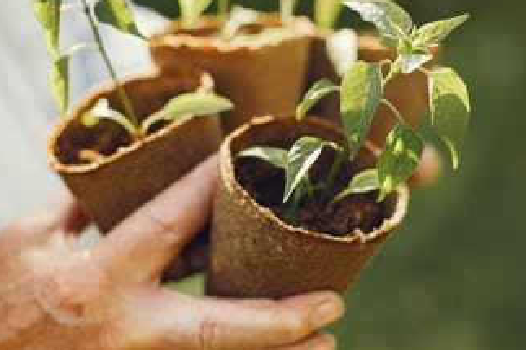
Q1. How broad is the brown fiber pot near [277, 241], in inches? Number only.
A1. 2.8

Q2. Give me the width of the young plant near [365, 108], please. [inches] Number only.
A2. 2.2

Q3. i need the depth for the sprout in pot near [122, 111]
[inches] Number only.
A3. 24.8

